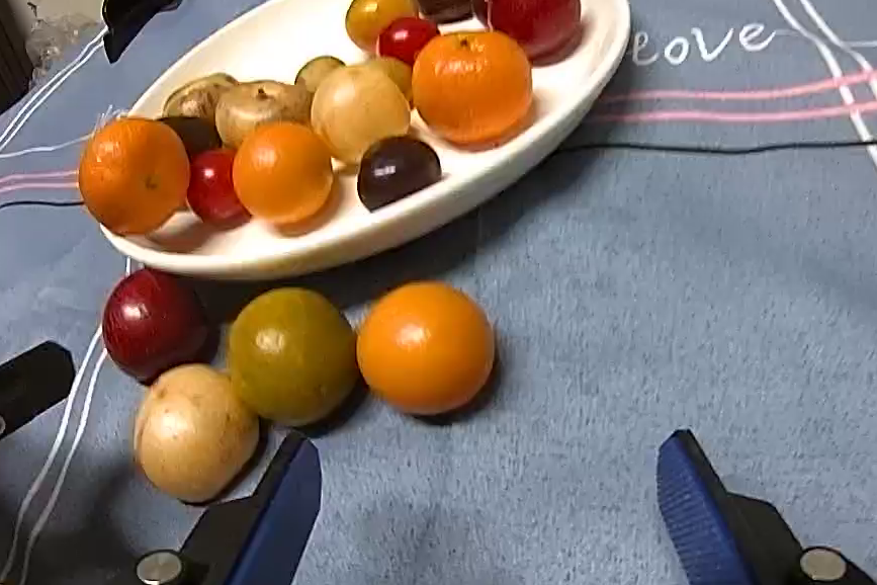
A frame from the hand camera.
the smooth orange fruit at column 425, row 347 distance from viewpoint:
15.2 cm
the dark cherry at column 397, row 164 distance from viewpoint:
20.0 cm
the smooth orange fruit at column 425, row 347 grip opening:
3.5 cm
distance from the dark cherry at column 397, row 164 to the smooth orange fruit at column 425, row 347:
7.4 cm
